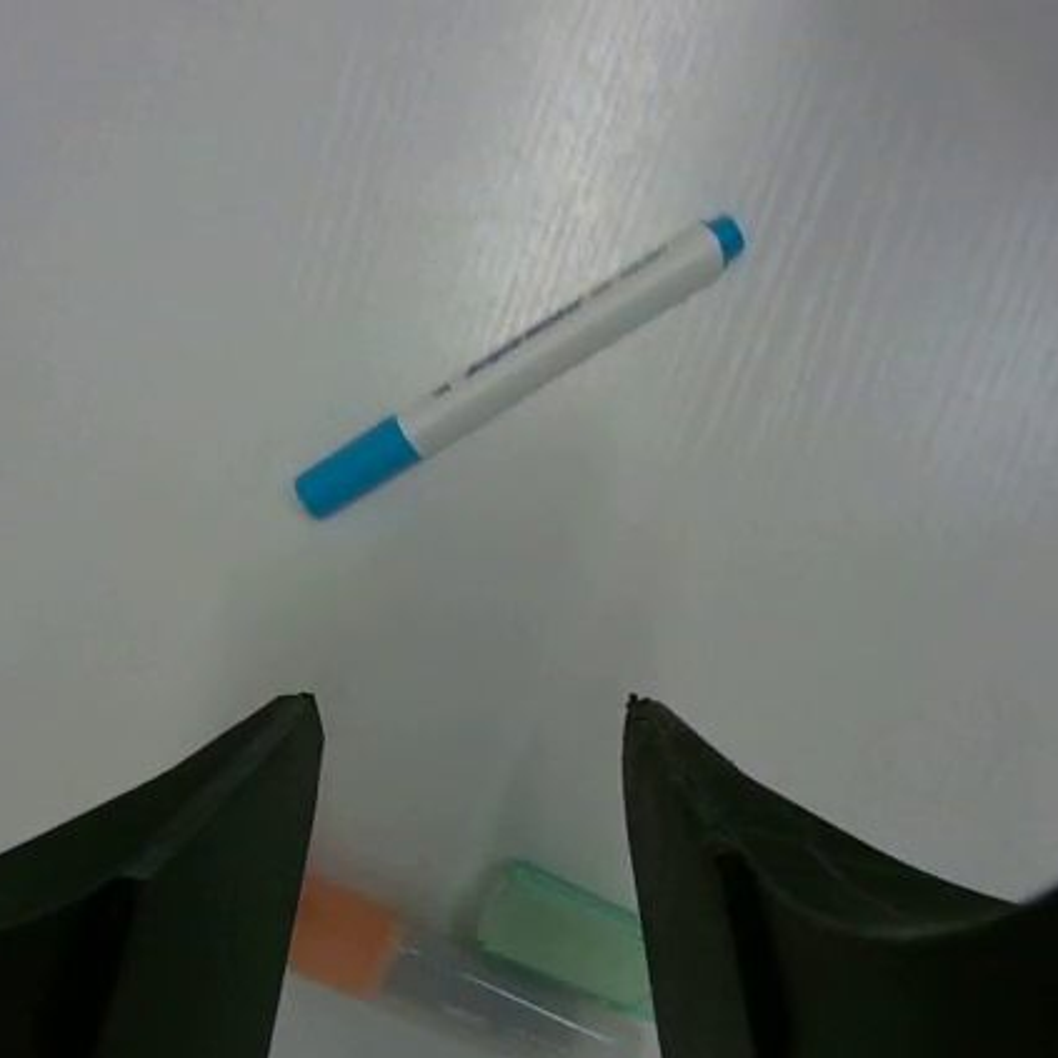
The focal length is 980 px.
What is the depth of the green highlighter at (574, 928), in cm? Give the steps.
Actual span ~ 2.6 cm
Endpoints: (553, 981), (590, 891)
Span in pixels = sqrt((590 - 553)**2 + (981 - 891)**2) = 97 px
Depth = focal length * actual span / span in pixels = 980 * 2.6 / 97 = 26.3 cm
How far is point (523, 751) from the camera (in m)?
0.258
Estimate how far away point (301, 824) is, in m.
0.140
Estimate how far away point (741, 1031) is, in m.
0.077
